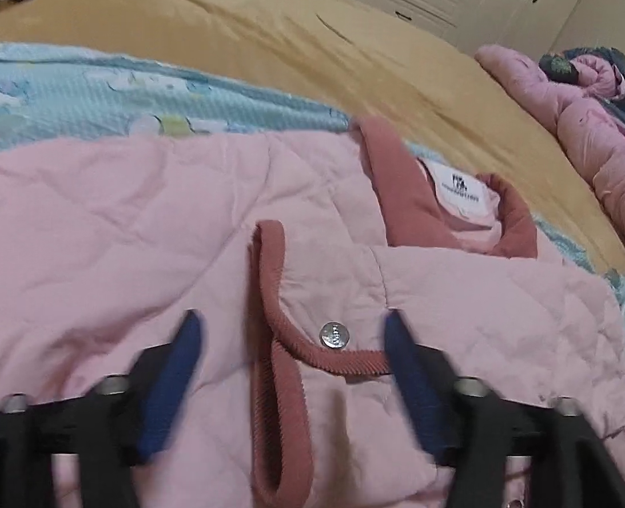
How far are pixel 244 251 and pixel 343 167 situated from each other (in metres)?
0.12

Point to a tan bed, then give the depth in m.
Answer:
[291, 22], 0.620 m

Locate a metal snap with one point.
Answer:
[334, 335]

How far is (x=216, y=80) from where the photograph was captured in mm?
346

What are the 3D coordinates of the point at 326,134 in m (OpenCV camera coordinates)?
(0.013, -0.104, 0.296)

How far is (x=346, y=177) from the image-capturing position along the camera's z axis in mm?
275

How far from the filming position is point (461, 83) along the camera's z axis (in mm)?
843

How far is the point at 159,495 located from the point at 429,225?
262mm

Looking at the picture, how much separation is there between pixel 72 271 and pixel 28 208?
5.3cm

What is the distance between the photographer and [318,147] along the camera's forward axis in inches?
11.10

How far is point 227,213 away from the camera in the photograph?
0.692 ft

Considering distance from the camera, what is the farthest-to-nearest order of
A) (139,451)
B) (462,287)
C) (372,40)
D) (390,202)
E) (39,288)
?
1. (372,40)
2. (390,202)
3. (462,287)
4. (39,288)
5. (139,451)

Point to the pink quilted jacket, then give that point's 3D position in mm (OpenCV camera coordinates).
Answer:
(91, 222), at (-117, -15, 161)

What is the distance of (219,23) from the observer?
490mm

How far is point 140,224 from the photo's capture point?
177 mm

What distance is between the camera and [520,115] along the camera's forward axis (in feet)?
3.19

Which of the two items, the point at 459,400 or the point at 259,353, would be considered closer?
the point at 459,400

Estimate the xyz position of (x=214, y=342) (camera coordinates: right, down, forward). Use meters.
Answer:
(-0.047, 0.044, 0.163)

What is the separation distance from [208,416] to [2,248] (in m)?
0.13

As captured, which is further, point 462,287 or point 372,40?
point 372,40

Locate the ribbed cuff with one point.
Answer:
(277, 383)
